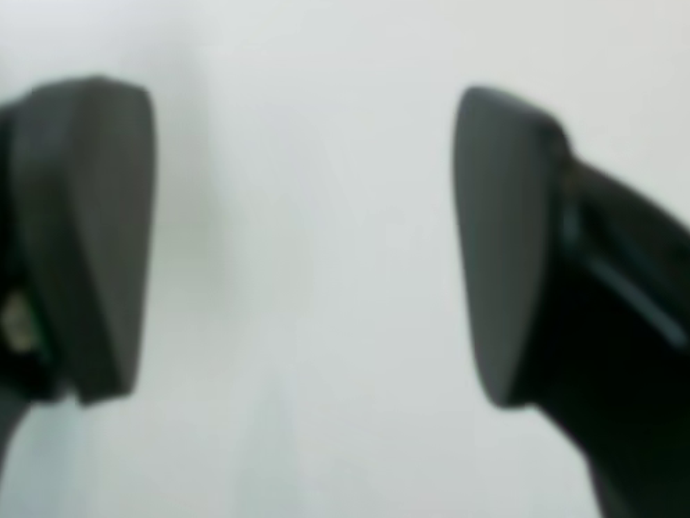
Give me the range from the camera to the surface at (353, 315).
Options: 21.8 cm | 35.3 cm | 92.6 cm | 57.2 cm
21.8 cm

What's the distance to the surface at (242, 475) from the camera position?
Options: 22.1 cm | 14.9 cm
22.1 cm

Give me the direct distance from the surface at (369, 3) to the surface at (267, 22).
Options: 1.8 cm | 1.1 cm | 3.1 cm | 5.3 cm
3.1 cm

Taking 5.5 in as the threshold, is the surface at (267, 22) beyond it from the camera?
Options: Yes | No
Yes

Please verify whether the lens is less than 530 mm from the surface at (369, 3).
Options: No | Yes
Yes

